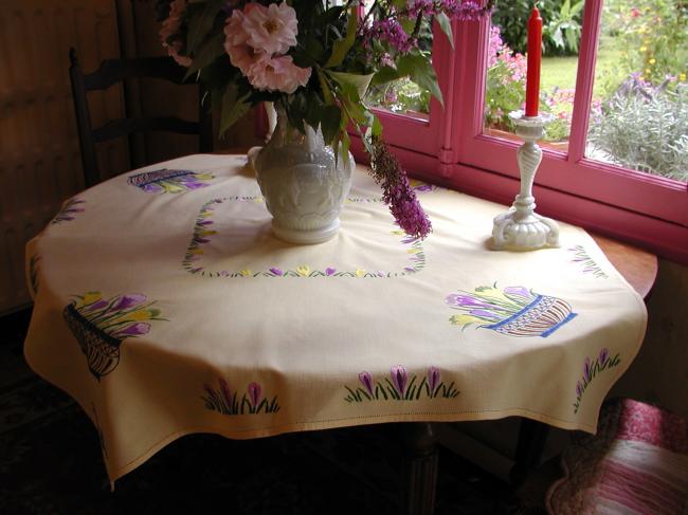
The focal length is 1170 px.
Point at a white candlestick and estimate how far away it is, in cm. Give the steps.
Position in the image: (524, 203)
Edges: (522, 250), (530, 116)
Span in the image = sqrt((530 - 522)**2 + (250 - 116)**2) = 134 px
Physical span ~ 23.2 cm
Distance from the camera = focal length * physical span / span in the image = 1170 * 23.2 / 134 = 202.6 cm
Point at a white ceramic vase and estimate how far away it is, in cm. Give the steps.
Position in the image: (302, 183)
Edges: (278, 109), (319, 242)
Span in the image = sqrt((319 - 278)**2 + (242 - 109)**2) = 139 px
Physical span ~ 23.8 cm
Distance from the camera = focal length * physical span / span in the image = 1170 * 23.8 / 139 = 200.3 cm
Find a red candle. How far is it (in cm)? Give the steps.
Position in the image: (533, 62)
Edges: (531, 115), (536, 7)
Span in the image = sqrt((536 - 531)**2 + (115 - 7)**2) = 108 px
Physical span ~ 17.5 cm
Distance from the camera = focal length * physical span / span in the image = 1170 * 17.5 / 108 = 189.6 cm
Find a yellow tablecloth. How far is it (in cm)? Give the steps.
Position in the image: (309, 316)
Edges: (38, 299), (644, 333)
Span in the image = sqrt((644 - 38)**2 + (333 - 299)**2) = 607 px
Physical span ~ 94.4 cm
Distance from the camera = focal length * physical span / span in the image = 1170 * 94.4 / 607 = 182.0 cm
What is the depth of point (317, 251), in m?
2.042
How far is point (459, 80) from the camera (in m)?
2.382
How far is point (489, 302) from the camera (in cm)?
185.4
